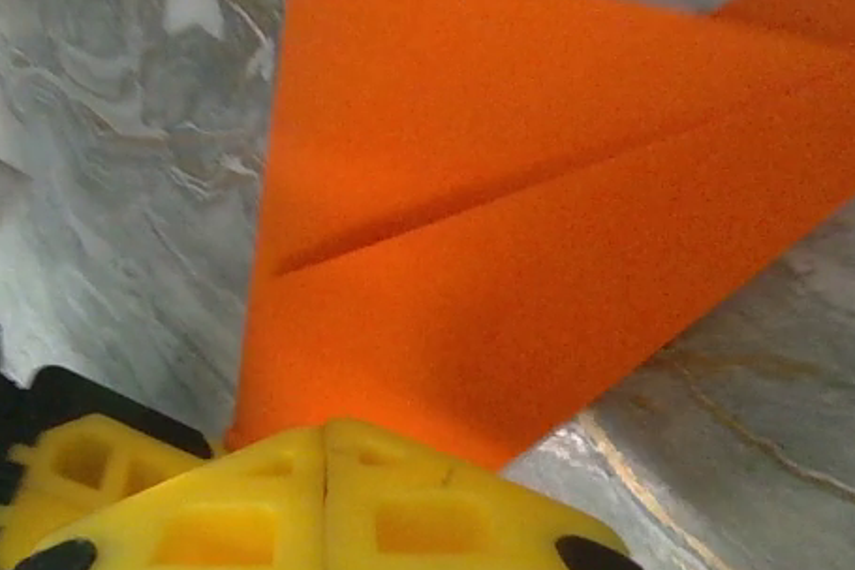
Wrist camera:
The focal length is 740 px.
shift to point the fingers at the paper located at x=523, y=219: right: 27 millimetres, then up: 25 millimetres
